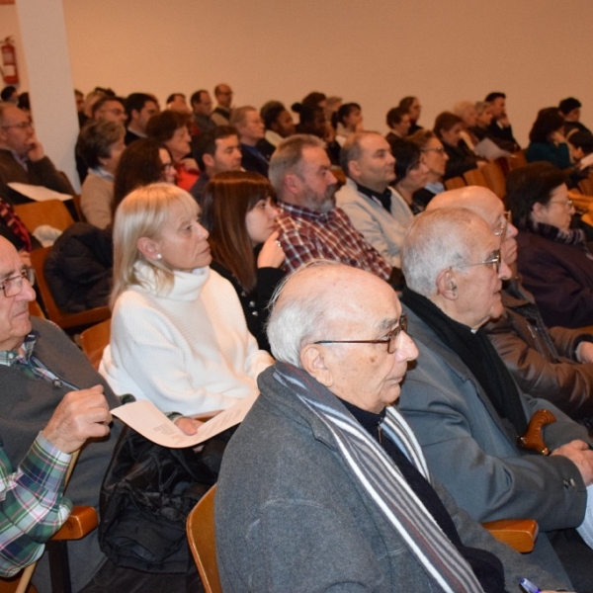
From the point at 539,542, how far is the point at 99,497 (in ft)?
3.58

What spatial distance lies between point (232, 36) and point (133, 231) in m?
9.13

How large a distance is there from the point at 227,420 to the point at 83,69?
30.5 ft

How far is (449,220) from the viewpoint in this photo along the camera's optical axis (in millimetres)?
2195

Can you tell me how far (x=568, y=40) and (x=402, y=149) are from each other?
26.5 ft

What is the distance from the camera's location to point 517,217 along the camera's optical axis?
11.9 feet

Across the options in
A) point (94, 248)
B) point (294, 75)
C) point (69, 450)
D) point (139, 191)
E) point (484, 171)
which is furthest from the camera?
point (294, 75)

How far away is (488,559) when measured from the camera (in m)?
1.63

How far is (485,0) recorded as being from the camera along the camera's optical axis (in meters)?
11.7

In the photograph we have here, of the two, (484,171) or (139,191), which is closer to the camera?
(139,191)

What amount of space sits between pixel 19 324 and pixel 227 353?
87 cm

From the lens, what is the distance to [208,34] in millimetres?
10906

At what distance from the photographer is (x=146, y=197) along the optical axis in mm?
2633

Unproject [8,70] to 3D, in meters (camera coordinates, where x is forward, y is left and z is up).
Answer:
(10.12, 3.66, 2.87)

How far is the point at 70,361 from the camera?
2258mm

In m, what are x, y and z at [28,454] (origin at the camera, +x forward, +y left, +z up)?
(1.79, 0.60, -0.35)

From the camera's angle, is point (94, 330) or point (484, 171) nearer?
point (94, 330)

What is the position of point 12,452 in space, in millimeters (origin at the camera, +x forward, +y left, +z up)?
(1879, 670, -367)

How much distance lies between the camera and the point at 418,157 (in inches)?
208

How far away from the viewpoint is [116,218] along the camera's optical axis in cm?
267

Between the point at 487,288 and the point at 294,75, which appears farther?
the point at 294,75

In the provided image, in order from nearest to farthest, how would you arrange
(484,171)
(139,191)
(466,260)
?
(466,260) → (139,191) → (484,171)

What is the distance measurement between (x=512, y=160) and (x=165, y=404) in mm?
6285
